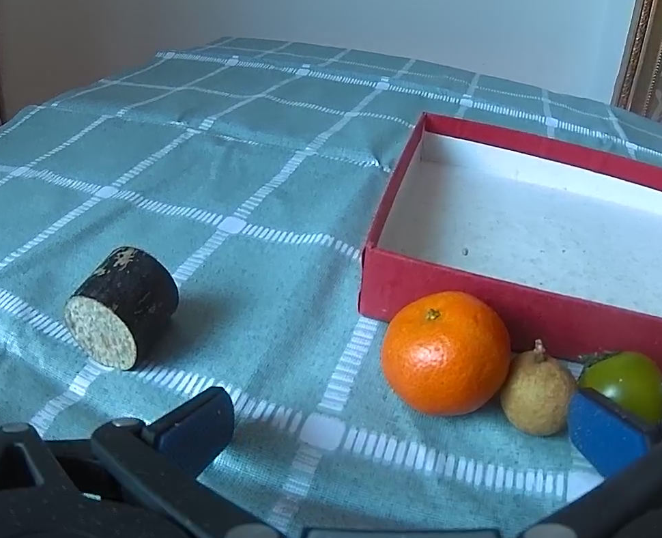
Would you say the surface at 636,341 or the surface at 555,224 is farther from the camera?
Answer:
surface at 555,224
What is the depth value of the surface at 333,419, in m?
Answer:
0.162
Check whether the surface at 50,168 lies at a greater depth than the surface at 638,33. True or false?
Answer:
false
